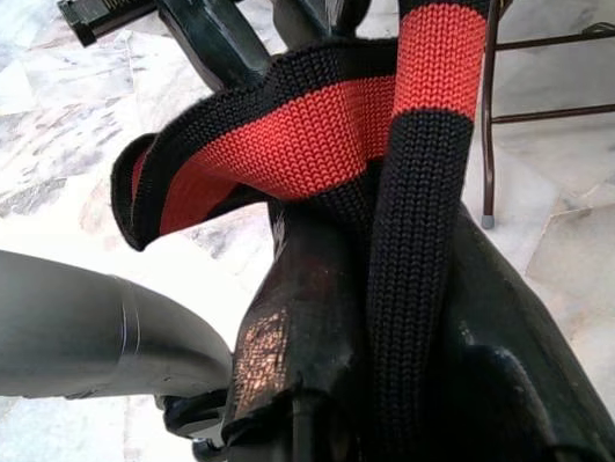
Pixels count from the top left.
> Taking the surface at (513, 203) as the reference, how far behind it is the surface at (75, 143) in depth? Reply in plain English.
With the surface at (513, 203) set to zero depth, the surface at (75, 143) sits at 0.311 metres.
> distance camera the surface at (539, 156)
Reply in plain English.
The surface at (539, 156) appears at a camera distance of 1.076 metres.
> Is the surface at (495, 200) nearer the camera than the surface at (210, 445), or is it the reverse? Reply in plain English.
Between the surface at (210, 445) and the surface at (495, 200), the nearer to the camera turns out to be the surface at (210, 445).
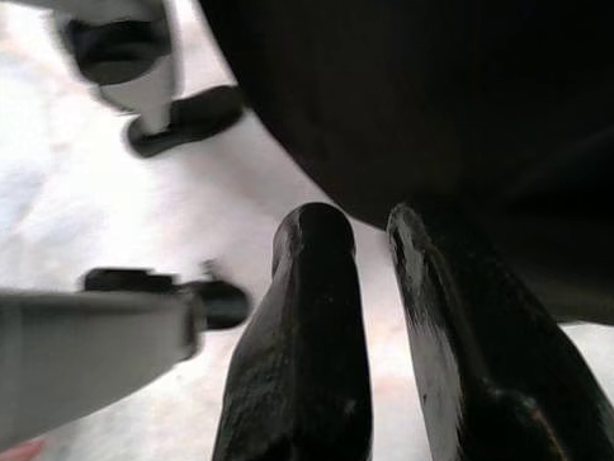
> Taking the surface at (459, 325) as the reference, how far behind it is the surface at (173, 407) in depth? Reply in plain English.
With the surface at (459, 325) set to zero depth, the surface at (173, 407) sits at 0.664 metres.
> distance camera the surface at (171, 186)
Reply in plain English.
The surface at (171, 186) appears at a camera distance of 0.757 metres.
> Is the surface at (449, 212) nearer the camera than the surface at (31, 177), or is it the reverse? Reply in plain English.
Between the surface at (31, 177) and the surface at (449, 212), the nearer to the camera turns out to be the surface at (449, 212).
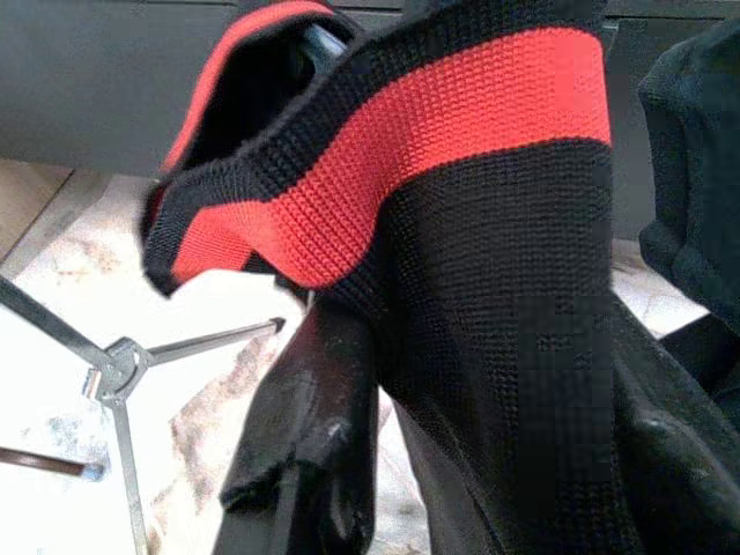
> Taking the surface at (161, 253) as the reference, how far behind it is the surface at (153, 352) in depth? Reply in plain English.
With the surface at (161, 253) set to zero depth, the surface at (153, 352) sits at 0.575 metres.
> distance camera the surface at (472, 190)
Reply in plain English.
The surface at (472, 190) appears at a camera distance of 0.063 metres.
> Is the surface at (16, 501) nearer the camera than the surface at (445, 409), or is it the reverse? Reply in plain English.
Between the surface at (445, 409) and the surface at (16, 501), the nearer to the camera turns out to be the surface at (445, 409).
